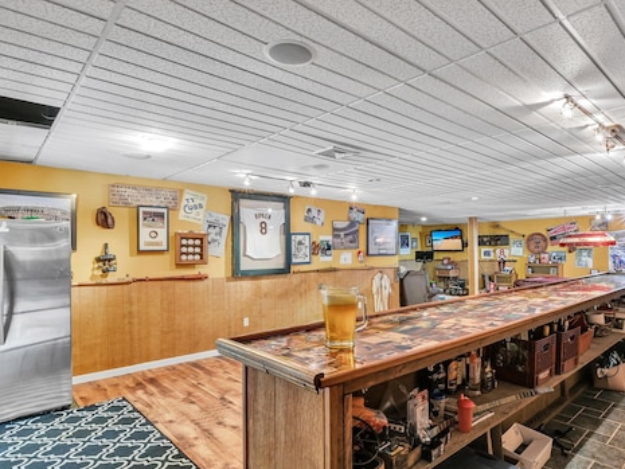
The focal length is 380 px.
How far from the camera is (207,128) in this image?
3.12 m

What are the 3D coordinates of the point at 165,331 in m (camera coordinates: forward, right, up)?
(5.41, -1.97, -1.34)

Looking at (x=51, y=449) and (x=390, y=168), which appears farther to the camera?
(x=390, y=168)

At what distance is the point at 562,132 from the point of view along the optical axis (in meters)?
2.95

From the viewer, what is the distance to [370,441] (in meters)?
1.41

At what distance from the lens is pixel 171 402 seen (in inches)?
160

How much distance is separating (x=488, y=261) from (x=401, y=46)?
1283 centimetres

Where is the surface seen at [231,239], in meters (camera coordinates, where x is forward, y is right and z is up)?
(6.01, -1.20, -0.09)

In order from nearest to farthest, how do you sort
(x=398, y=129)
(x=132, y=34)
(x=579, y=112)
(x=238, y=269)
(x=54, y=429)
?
(x=132, y=34)
(x=579, y=112)
(x=398, y=129)
(x=54, y=429)
(x=238, y=269)

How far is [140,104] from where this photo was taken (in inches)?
104

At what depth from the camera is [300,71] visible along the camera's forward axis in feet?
6.87

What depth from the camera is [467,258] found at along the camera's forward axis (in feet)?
44.2

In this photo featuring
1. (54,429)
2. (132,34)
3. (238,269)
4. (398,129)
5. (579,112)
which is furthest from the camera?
(238,269)

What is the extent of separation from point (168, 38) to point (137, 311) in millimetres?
4199

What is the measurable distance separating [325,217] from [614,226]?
348 inches

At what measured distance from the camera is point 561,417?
303 centimetres

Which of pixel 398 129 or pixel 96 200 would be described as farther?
pixel 96 200

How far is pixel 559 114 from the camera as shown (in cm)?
257

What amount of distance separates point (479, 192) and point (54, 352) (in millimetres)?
6135

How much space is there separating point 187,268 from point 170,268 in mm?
235

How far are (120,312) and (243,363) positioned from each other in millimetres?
4194

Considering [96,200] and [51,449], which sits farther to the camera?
[96,200]

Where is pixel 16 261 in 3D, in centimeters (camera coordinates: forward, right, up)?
(385, -271, -26)
